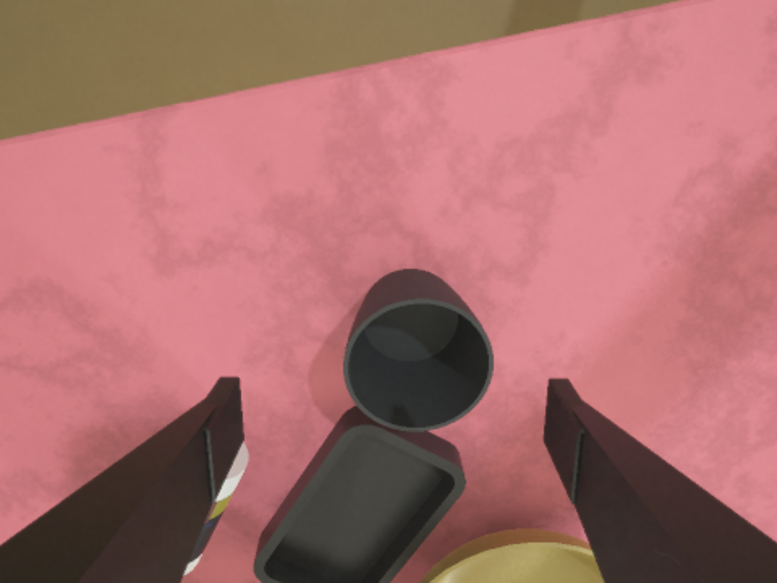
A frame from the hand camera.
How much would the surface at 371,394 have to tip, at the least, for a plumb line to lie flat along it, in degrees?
About 5 degrees
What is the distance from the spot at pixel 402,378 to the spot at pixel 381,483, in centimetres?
About 8 centimeters
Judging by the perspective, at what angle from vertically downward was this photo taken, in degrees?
About 22 degrees
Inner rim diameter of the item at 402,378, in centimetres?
About 6 centimeters
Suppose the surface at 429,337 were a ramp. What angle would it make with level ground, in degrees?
About 0 degrees
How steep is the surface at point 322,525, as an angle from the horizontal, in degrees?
About 0 degrees
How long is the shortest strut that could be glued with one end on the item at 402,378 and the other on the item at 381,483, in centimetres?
About 3 centimeters
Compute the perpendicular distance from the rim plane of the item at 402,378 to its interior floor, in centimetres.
About 5 centimeters
